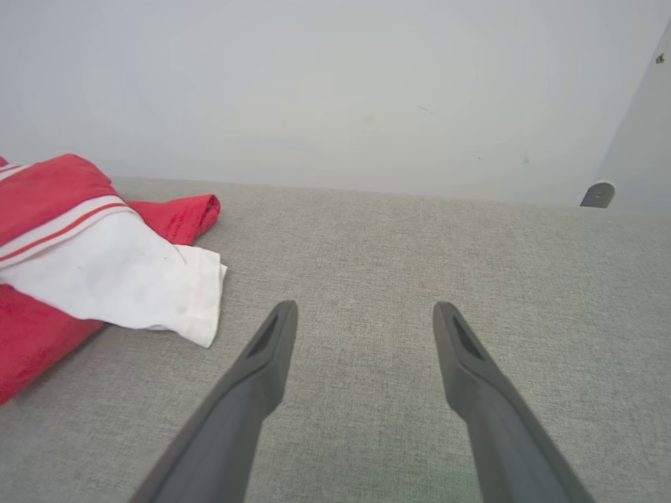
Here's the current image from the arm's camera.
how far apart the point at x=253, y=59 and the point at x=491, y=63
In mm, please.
About 302 mm
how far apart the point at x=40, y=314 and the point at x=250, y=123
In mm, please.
About 389 mm
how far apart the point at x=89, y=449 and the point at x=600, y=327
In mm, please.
About 301 mm
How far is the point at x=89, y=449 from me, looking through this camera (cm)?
About 18 cm
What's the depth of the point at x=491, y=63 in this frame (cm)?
About 40 cm
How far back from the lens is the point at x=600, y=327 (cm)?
About 21 cm
